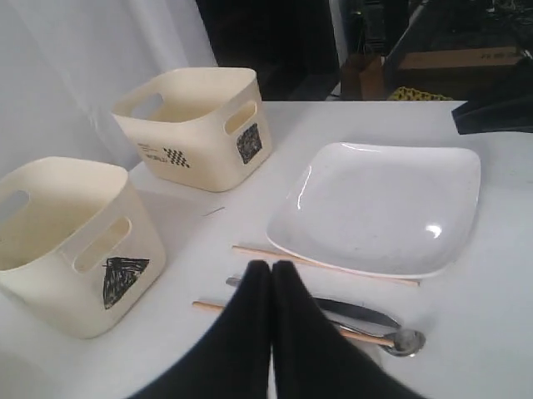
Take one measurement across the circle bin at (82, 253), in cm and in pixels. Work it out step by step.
True span ≈ 22.3 cm
Edge pixels: (82, 160), (82, 337)
Apparent span = 337 - 160 = 177 px
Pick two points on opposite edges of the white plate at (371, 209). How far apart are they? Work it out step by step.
True span ≈ 23.7 cm
Edge pixels: (281, 206), (474, 215)
Apparent span = √((474 - 281)² + (215 - 206)²) = 193 px
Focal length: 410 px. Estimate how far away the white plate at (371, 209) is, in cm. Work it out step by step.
Depth = focal length × true span / apparent span = 410 × 23.7 / 193 = 50.3 cm
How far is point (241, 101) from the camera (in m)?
0.623
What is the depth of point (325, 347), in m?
0.074
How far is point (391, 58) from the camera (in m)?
2.758
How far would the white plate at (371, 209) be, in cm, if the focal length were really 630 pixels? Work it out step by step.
Depth = focal length × true span / apparent span = 630 × 23.7 / 193 = 77.4 cm
